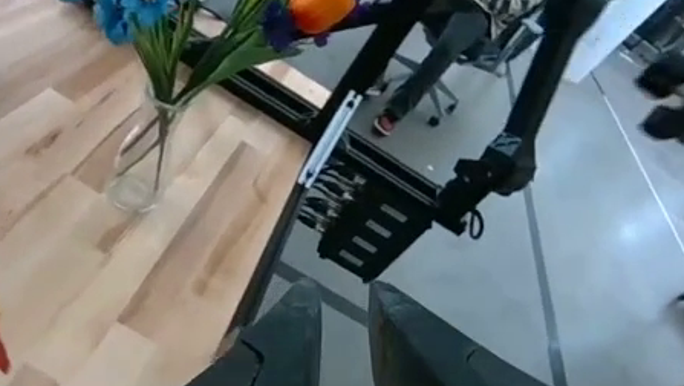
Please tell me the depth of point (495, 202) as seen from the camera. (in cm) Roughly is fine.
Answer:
304
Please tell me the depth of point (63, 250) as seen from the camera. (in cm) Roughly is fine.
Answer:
44
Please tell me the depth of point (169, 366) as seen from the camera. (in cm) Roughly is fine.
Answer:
42
